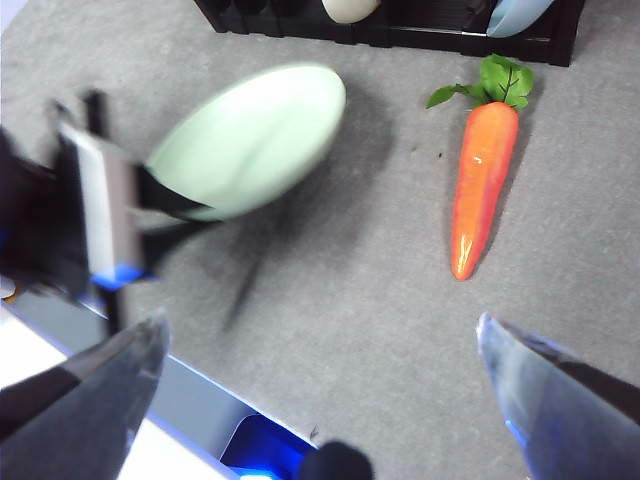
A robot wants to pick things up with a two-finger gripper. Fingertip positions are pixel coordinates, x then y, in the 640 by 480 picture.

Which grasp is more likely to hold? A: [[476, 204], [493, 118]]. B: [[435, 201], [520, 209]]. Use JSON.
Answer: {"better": "B", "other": "finger_hits_object"}

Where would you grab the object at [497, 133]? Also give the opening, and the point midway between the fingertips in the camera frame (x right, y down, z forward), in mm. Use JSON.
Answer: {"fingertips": [[443, 193], [515, 202]], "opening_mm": 54, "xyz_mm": [118, -32, 354]}

